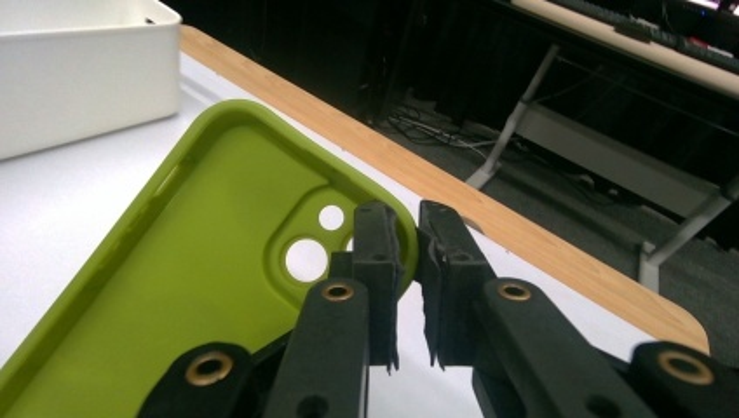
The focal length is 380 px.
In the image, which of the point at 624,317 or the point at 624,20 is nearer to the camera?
the point at 624,317

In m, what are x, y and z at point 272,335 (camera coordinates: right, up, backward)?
(-0.024, -0.031, -0.094)

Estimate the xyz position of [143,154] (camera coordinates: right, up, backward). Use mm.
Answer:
(-197, 48, -330)

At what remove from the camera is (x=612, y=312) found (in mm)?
354

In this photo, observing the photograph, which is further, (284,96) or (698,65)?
(698,65)

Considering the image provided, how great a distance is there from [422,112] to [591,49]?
1265 millimetres

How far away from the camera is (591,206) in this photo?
1.78 meters

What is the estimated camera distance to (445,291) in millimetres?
74

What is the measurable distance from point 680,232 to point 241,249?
1.74 meters

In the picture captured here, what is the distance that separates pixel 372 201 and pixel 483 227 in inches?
13.25

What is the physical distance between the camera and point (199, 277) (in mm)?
94

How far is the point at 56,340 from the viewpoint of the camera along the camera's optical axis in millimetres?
90

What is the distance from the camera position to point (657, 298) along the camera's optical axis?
0.39m

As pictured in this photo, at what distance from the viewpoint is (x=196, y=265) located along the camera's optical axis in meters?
0.09

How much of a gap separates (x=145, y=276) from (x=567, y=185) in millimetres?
2064

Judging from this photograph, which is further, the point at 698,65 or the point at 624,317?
the point at 698,65

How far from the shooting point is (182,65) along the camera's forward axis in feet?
1.52

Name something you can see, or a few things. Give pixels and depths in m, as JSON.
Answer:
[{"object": "case", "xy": [175, 288], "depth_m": 0.094}]
